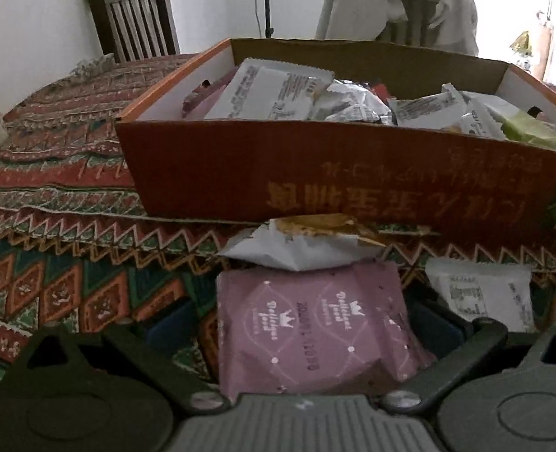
Prompt: Figure out whether the spot at <102, 255> or the spot at <104, 92> is nearer the camera. Answer in a sentence.
Response: Between the spot at <102, 255> and the spot at <104, 92>, the nearer to the camera turns out to be the spot at <102, 255>.

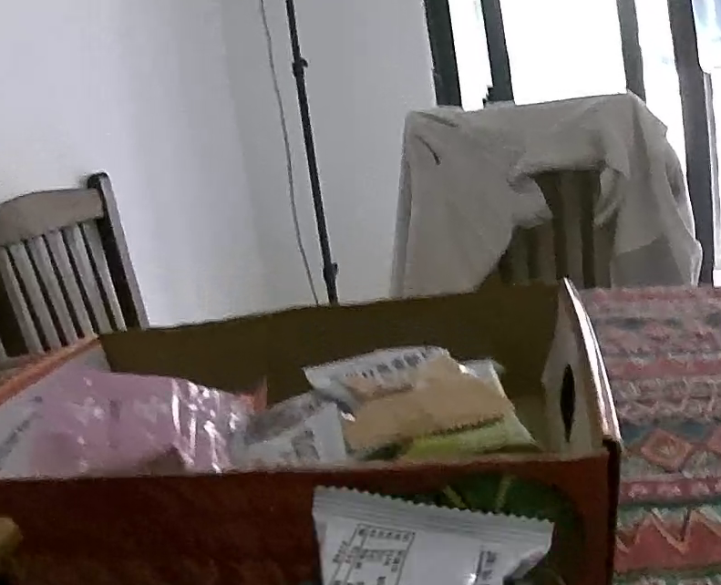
Prompt: Figure out whether the spot at <64, 411> or the spot at <484, 292> is nearer the camera. Answer in a sentence.
Response: Between the spot at <64, 411> and the spot at <484, 292>, the nearer to the camera turns out to be the spot at <64, 411>.

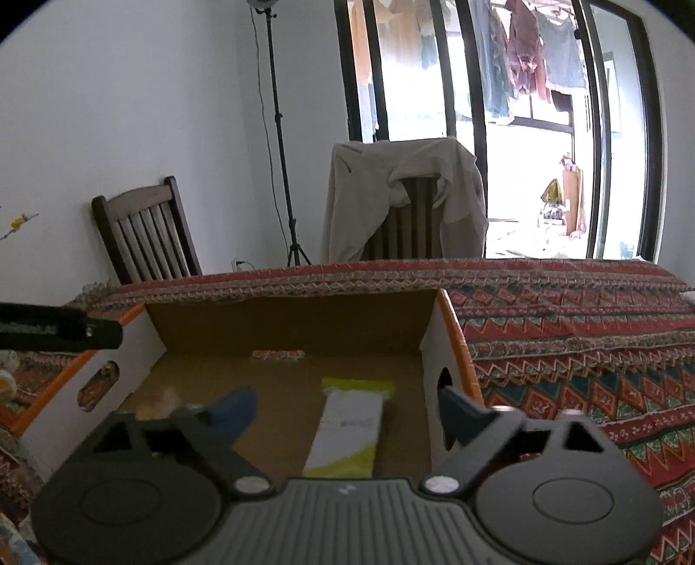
Prompt: Figure out whether the spot at <355, 43> or the spot at <533, 137> is nearer the camera. Answer in a sentence.
Response: Between the spot at <355, 43> and the spot at <533, 137>, the nearer to the camera turns out to be the spot at <355, 43>.

